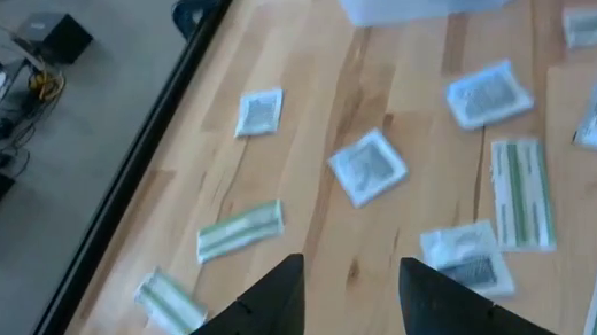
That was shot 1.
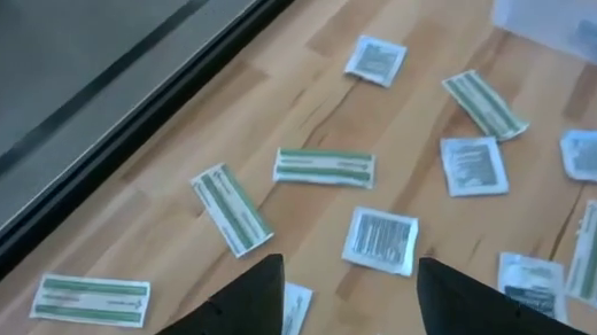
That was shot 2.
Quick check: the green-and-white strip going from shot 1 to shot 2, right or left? Left.
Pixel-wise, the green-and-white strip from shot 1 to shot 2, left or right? Left.
